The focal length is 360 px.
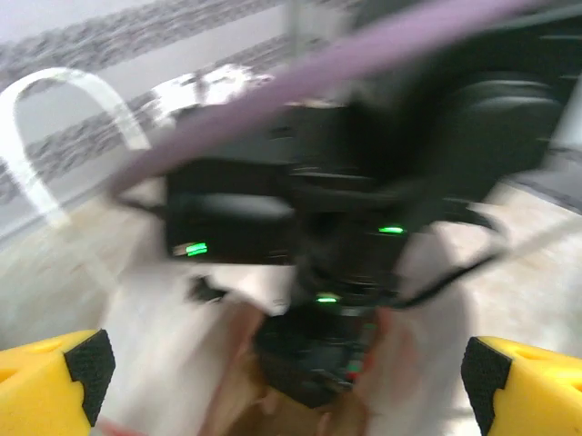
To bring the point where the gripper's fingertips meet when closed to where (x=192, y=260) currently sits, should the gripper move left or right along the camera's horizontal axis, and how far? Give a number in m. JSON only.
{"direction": "left", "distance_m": 0.040}

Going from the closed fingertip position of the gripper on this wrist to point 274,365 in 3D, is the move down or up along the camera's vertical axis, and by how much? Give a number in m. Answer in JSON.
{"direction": "down", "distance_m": 0.055}

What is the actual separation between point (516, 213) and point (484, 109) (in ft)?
1.967

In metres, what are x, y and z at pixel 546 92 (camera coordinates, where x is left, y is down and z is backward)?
(-0.074, -0.037, -0.100)

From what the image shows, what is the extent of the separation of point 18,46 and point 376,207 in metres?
0.546

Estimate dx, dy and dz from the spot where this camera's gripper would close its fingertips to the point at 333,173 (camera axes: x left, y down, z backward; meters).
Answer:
(-0.017, -0.052, -0.035)

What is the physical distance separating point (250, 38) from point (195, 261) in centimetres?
73.1

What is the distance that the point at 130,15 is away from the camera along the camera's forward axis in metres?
0.548

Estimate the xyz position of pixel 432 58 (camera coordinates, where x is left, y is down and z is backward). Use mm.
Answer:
(-39, -43, -94)

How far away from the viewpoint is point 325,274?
0.184m

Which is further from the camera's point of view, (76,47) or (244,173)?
(76,47)

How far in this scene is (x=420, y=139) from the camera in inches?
4.23

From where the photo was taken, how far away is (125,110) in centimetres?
61.7

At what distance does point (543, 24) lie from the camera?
0.091 m

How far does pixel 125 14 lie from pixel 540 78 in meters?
0.608

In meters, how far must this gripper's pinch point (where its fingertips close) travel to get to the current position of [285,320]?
0.131

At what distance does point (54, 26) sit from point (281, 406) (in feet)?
1.808

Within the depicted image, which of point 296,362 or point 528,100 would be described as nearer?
point 528,100

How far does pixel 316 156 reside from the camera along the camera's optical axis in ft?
0.443

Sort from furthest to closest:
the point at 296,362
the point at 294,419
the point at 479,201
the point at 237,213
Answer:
the point at 294,419 > the point at 296,362 > the point at 237,213 > the point at 479,201

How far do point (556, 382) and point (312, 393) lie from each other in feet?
0.604

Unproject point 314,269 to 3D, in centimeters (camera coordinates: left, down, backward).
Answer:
(-1.5, 2.5, -18.7)

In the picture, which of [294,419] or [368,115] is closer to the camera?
[368,115]

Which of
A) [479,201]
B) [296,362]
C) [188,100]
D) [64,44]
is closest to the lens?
[479,201]

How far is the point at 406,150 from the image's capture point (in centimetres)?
11.3

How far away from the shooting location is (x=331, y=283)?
0.607 feet

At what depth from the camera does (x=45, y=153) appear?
546 mm
